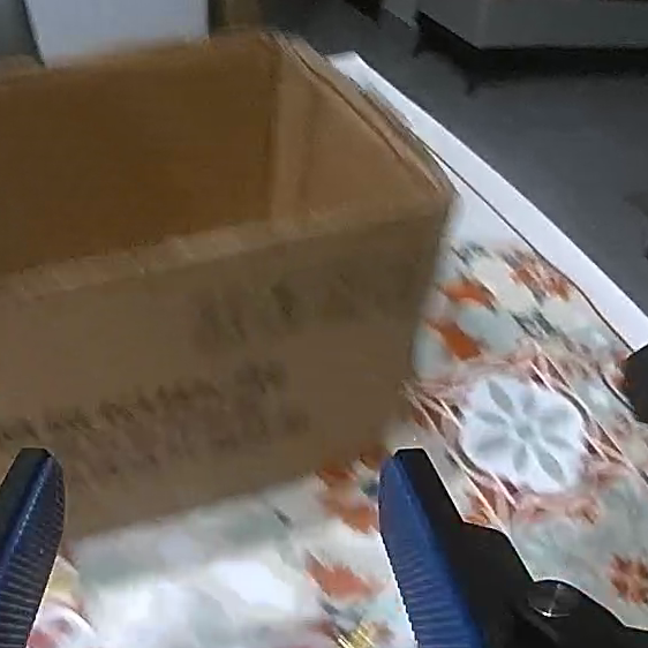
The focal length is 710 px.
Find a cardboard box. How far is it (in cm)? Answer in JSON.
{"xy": [162, 266], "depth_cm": 19.7}
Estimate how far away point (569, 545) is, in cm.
28.5
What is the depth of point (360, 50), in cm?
252.4
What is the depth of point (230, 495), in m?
0.301
